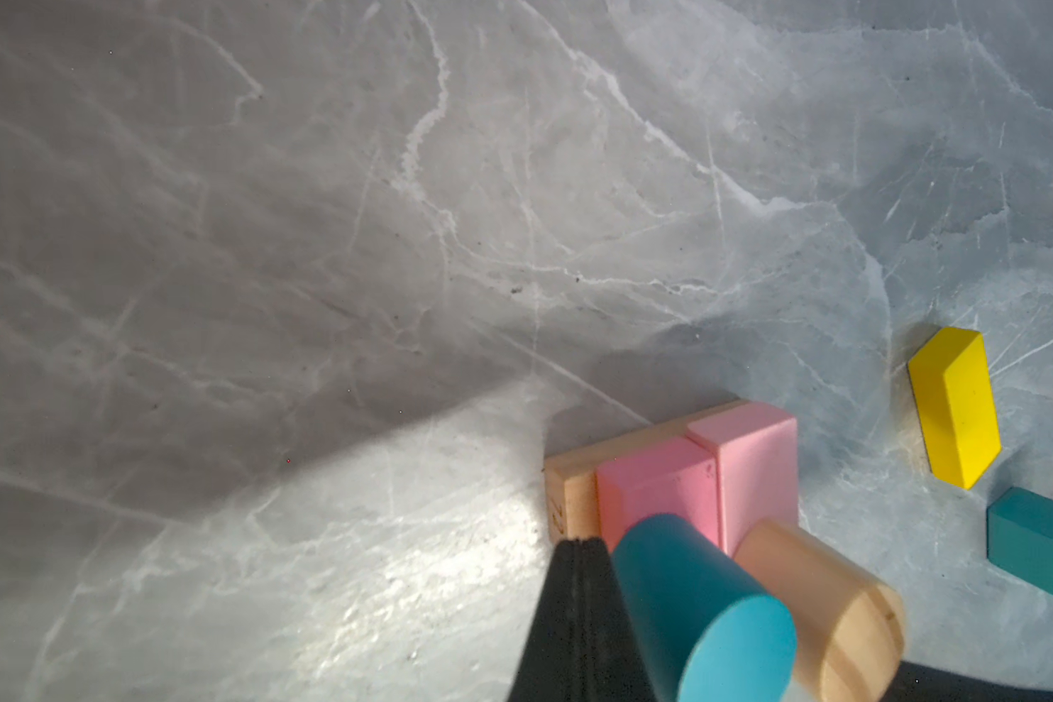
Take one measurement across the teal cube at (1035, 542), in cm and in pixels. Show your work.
Actual size ≈ 4.1 cm
Opposite edges: (1022, 579), (1052, 500)
Size in pixels = √((1052 - 1022)² + (579 - 500)²) = 85 px
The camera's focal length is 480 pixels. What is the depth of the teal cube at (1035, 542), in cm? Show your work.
Depth = focal length · actual size / size in pixels = 480 · 4.1 / 85 = 23.2 cm
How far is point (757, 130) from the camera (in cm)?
15.8
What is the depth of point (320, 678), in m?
0.116
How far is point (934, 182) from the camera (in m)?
0.204
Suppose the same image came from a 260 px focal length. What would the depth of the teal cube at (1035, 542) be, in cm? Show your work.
Depth = focal length · actual size / size in pixels = 260 · 4.1 / 85 = 12.5 cm
